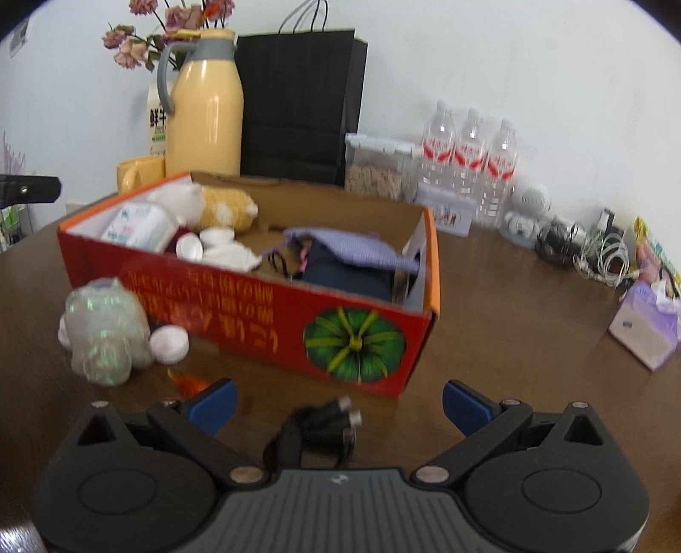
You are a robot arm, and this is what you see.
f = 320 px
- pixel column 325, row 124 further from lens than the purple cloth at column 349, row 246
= Yes.
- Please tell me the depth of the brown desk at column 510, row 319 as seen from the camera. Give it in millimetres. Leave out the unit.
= 304
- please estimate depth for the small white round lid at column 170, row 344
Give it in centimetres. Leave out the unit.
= 19.7
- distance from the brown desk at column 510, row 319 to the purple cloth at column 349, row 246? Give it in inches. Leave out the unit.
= 7.6
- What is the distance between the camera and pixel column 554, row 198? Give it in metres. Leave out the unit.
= 0.520
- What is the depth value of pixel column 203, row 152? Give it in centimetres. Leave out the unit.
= 43.1
